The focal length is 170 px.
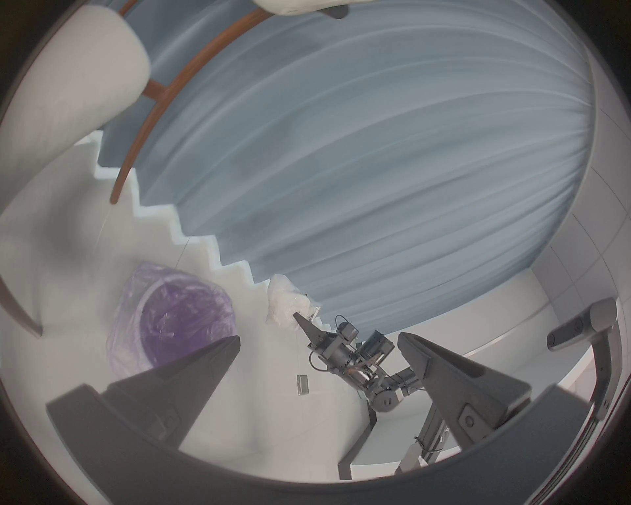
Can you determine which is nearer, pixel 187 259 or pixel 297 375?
pixel 187 259

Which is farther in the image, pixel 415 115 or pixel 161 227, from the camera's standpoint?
pixel 161 227

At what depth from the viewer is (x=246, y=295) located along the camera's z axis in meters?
0.800

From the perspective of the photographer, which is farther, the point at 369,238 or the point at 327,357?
the point at 369,238

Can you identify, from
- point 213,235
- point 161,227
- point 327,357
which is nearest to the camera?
point 327,357

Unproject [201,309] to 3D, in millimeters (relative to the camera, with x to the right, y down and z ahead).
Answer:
(-278, 139, 361)

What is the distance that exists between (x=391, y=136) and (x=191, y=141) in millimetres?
523

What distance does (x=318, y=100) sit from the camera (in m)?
0.334

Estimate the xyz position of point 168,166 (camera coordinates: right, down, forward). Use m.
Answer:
(-0.386, -0.227, 0.330)

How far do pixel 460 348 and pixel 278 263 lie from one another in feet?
8.052

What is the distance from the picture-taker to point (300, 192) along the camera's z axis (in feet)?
1.759

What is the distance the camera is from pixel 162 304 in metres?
0.270

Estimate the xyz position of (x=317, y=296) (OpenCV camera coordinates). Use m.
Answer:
(0.016, 0.269, 1.052)

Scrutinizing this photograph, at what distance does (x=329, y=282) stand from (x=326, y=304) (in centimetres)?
28.7

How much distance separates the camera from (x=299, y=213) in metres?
0.566

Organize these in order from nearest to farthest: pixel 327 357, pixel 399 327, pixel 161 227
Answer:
pixel 327 357, pixel 161 227, pixel 399 327

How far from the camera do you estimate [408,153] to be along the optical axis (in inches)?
16.71

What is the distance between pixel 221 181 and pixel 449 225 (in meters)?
0.918

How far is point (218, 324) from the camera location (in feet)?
1.199

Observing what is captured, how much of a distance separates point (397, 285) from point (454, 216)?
56.1cm

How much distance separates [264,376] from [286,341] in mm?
297

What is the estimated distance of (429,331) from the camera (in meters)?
1.758

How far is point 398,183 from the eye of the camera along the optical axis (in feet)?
1.498
